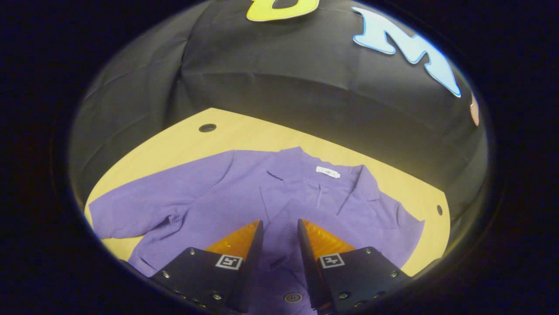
**Question:** Which one's nearer, the spot at pixel (328, 159) or the flat purple knitted cardigan at (244, 197)?
**Answer:** the flat purple knitted cardigan at (244, 197)

**Question:** What distance is the black cloth wall at (305, 87) from the camera at?
**Answer:** 311 mm

**Question:** Distance of the spot at pixel (318, 67) from the lens?
**Answer:** 263 mm

**Question:** What is the distance between the camera and the spot at pixel (323, 76)?
**Answer:** 274 mm

**Question:** Not the pixel distance, the real one: how far is the flat purple knitted cardigan at (244, 197) from the spot at pixel (318, 67)?
**Answer:** 357 mm

**Question:** how far the spot at pixel (323, 76) from the black cloth wall at (305, 87)
**Answer:** 58 mm

